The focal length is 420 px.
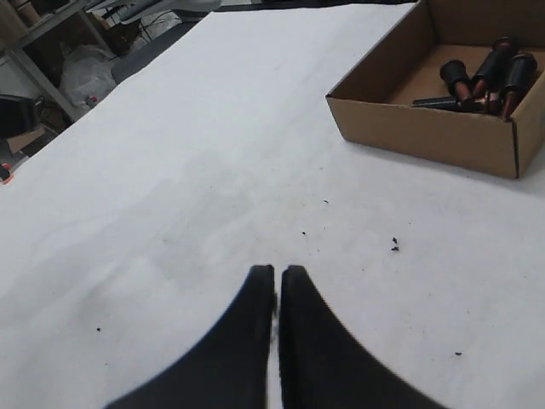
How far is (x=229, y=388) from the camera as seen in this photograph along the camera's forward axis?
63 mm

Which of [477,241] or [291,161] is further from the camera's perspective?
[291,161]

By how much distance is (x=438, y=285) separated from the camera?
0.245 m

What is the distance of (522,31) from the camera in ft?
1.186

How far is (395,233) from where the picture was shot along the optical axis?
0.925ft

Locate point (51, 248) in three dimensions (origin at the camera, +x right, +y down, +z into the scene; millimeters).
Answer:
(-250, 69, 466)

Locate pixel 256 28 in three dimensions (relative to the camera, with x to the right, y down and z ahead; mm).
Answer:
(-31, -251, 664)

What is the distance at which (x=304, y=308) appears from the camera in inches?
3.59

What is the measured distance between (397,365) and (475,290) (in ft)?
0.198

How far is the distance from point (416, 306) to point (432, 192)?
0.087 meters

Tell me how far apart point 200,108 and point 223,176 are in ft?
0.550

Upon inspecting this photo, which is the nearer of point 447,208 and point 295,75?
point 447,208

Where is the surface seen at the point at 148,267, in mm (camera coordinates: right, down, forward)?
(-114, 72, 371)

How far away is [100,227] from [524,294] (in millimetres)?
396

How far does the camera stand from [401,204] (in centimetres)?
29.7

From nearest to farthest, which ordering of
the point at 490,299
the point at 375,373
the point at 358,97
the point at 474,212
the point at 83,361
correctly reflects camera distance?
the point at 375,373 → the point at 490,299 → the point at 474,212 → the point at 83,361 → the point at 358,97

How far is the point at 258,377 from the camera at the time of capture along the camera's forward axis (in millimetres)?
67

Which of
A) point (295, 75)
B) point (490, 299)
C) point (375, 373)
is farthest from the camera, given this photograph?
point (295, 75)

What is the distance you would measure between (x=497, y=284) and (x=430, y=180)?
3.60 inches

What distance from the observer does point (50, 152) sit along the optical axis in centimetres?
68.1

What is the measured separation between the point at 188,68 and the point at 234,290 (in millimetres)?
465

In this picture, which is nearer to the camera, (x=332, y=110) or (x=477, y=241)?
(x=477, y=241)

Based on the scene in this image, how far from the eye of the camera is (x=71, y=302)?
38.3 centimetres
